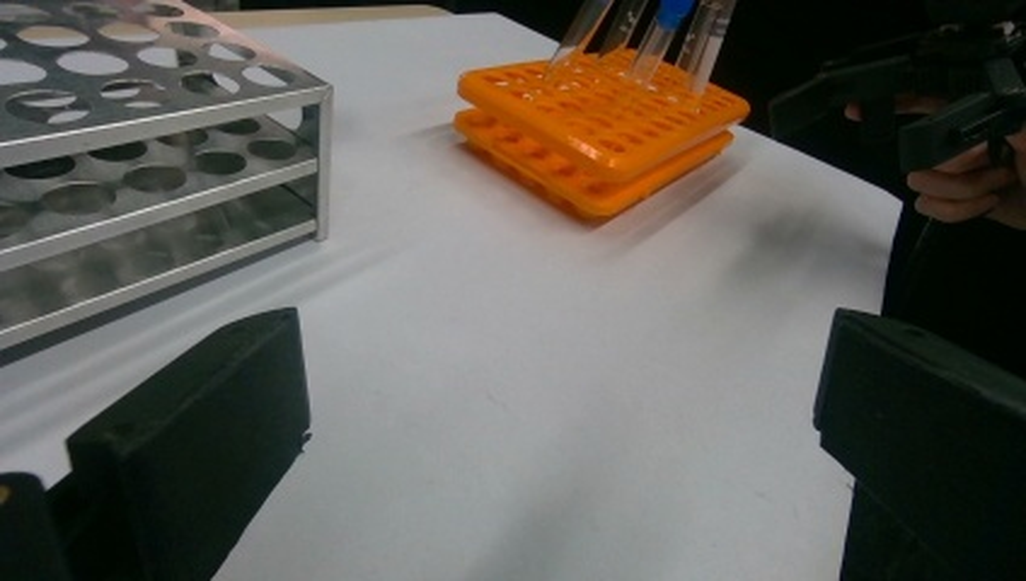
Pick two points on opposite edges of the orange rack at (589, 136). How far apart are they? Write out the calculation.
Physical size ~ 16.4 cm
Opposite edges: (475, 70), (690, 171)
Apparent size = sqrt((690 - 475)**2 + (171 - 70)**2) = 238 px
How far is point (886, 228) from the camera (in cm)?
43.7
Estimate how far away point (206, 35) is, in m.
0.215
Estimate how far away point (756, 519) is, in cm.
19.2
